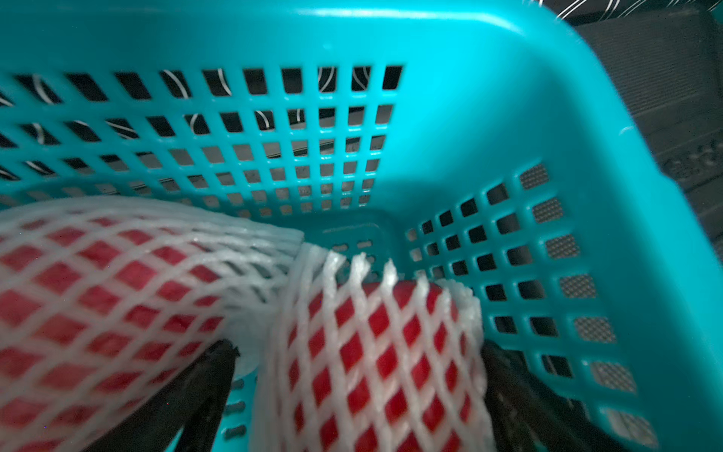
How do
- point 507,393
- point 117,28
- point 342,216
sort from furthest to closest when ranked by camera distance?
point 342,216 → point 507,393 → point 117,28

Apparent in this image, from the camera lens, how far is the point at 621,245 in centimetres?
6.2

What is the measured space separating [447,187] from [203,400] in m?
0.115

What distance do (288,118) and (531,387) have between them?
109 mm

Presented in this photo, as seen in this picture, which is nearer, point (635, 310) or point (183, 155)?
point (635, 310)

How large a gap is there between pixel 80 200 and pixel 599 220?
0.159 meters

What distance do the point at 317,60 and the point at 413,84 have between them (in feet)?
0.110

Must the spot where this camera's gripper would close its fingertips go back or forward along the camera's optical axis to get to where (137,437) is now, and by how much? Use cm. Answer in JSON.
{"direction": "back", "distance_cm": 4.1}

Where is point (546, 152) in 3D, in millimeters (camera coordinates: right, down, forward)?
(57, -17, 76)

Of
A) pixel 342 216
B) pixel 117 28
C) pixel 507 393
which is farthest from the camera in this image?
pixel 342 216

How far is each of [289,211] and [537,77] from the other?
4.60 inches

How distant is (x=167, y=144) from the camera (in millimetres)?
89

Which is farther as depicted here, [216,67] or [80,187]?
[80,187]

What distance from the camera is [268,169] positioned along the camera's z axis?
107 mm

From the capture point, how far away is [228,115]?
0.089 m

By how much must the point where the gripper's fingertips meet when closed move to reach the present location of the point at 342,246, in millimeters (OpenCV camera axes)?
(-8, -33, 52)

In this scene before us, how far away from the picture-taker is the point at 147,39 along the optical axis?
6.3 centimetres

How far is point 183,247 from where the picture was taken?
0.087 meters

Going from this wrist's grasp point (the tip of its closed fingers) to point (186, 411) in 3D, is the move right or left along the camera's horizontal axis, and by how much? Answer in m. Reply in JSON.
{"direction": "left", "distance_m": 0.046}

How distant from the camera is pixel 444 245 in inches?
4.67

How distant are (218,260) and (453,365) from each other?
8.4 cm

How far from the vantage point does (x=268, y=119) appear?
0.324 feet

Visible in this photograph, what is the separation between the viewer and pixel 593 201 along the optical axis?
66 mm

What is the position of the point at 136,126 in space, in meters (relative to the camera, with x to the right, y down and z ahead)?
(-0.070, -0.026, 0.081)

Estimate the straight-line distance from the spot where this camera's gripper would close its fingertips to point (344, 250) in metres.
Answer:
0.060

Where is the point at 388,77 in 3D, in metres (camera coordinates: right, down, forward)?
(0.011, -0.044, 0.087)
